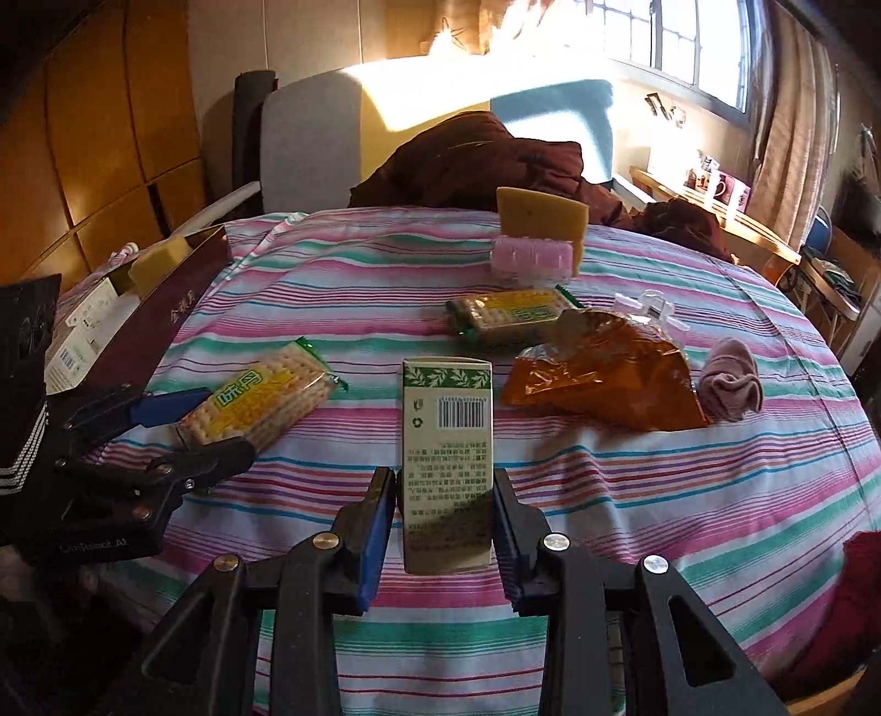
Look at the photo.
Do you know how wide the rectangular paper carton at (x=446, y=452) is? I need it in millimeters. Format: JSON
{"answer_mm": 29}

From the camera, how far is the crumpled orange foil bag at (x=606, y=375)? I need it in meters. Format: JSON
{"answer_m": 0.159}

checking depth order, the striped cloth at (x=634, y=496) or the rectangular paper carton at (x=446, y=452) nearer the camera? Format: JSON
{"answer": "rectangular paper carton"}

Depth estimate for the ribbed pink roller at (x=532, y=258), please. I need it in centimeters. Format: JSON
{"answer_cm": 23.7}

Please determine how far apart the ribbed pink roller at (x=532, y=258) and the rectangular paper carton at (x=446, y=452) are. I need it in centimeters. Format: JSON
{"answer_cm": 19.0}

